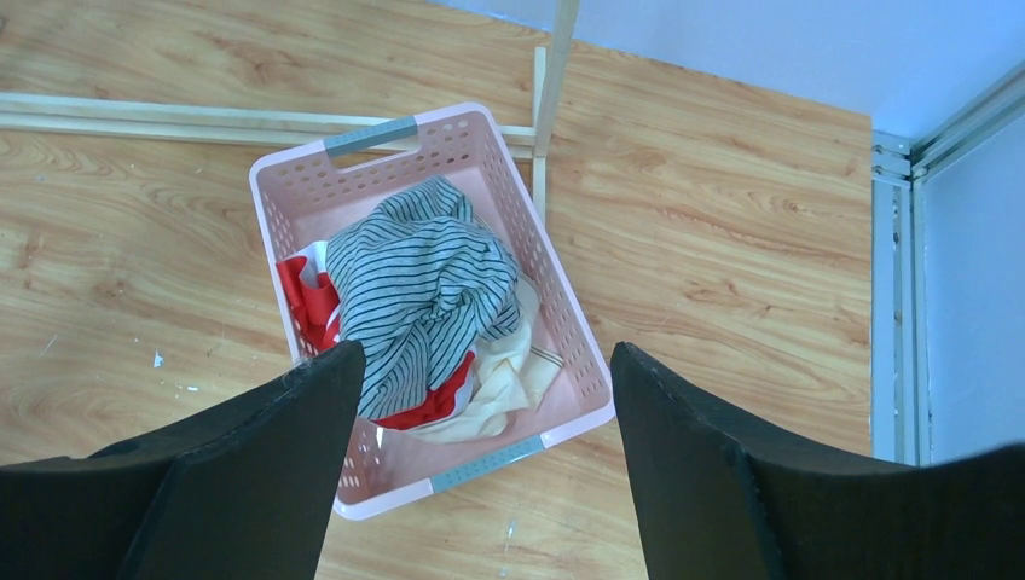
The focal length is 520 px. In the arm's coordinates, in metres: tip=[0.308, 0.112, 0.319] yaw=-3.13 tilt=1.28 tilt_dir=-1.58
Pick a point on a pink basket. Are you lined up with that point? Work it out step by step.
Pink basket: at (311, 196)
Spot straight below the gripper: (478, 457)
Gap right in the image ~ -0.159 m
Gap up in the image ~ 0.225 m
Image right, in the arm's axes = (cos(yaw), sin(yaw)) = (cos(-3.13), sin(-3.13)) = (-1.000, -0.012)
Image up, in the arm's axes = (-sin(yaw), cos(yaw)) = (0.012, -1.000)
Move = gap right * image right + gap up * image up = -0.159 * (-1.000, -0.012) + 0.225 * (0.012, -1.000) = (0.162, -0.223) m
Goal = tip + move = (0.308, 0.112) + (0.162, -0.223) = (0.470, -0.111) m
Length of the move = sqrt(0.162**2 + (-0.223)**2) = 0.276 m
Lined up (within 0.02 m)? 0.276 >= 0.02, so no
